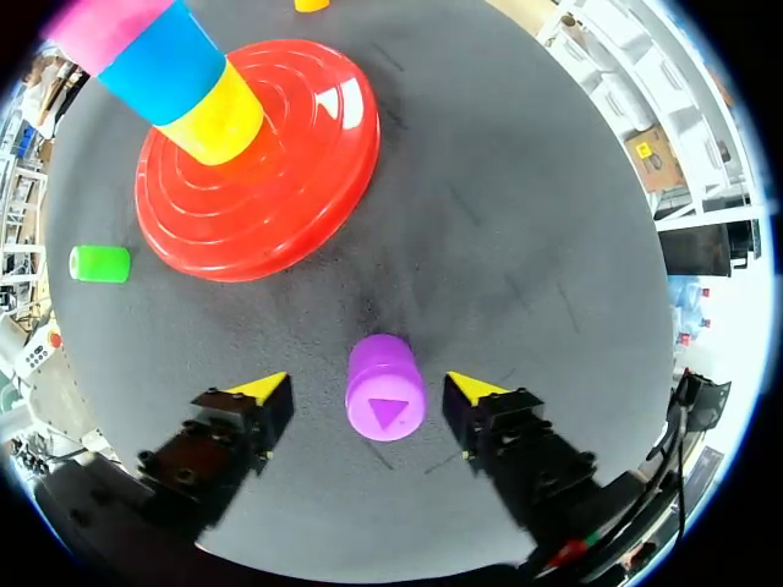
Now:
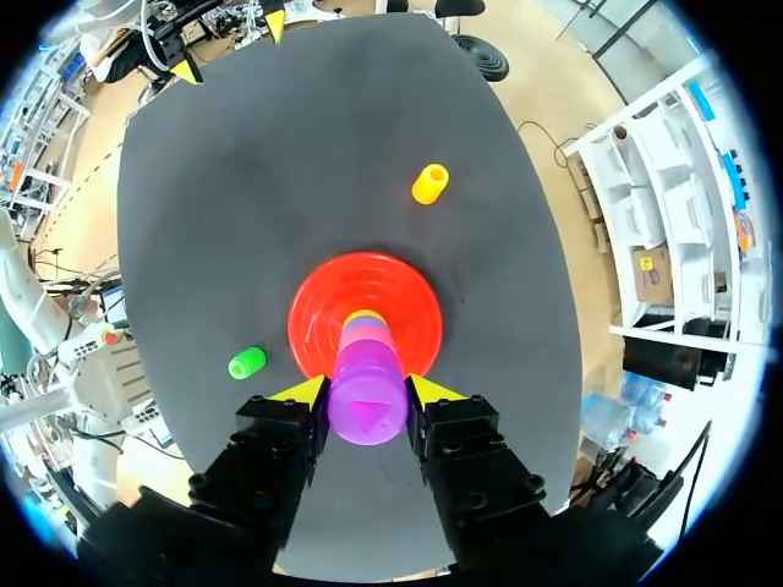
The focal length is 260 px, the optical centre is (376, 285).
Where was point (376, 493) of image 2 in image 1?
[357, 495]
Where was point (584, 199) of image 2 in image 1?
hidden
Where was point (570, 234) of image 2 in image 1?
hidden
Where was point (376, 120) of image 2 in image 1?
out of view
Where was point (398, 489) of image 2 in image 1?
[399, 482]
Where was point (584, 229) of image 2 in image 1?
hidden
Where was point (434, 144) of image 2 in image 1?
out of view
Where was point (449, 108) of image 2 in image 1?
out of view
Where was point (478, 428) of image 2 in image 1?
on the gripper
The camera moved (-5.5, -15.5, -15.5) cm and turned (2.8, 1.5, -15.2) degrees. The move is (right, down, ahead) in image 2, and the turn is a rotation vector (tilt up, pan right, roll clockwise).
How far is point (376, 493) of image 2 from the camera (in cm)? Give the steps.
Match in image 1: (357, 495)
Lens distortion: too large to triangulate
Estimated depth ~ 28.4 cm
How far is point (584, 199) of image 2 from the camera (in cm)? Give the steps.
Match in image 1: hidden, so can't triangulate
Estimated depth ~ 104.5 cm
